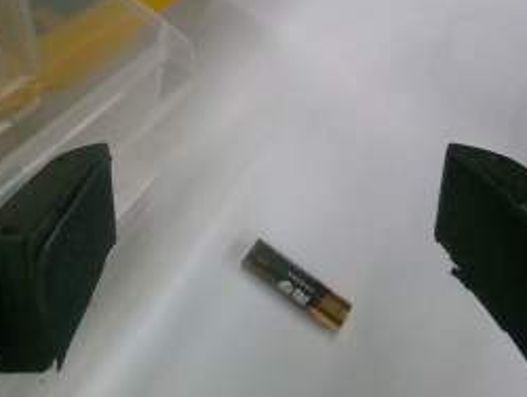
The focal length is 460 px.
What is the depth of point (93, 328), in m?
0.179
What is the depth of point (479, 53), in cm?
31.9
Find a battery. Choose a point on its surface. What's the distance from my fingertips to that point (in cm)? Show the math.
Where the fingertips would meet: at (268, 174), depth ~ 11.4 cm
Battery: at (268, 265), depth ~ 19.5 cm
Forward = object depth - fingertip depth = 19.5 - 11.4 = 8.1 cm
Right of the fingertips ~ 0.7 cm
Down from the fingertips ~ 4.4 cm
Distance = sqrt(forward**2 + right**2 + down**2) = sqrt(8.1**2 + 0.7**2 + 4.4**2) = 9.2 cm
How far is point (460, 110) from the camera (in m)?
0.286
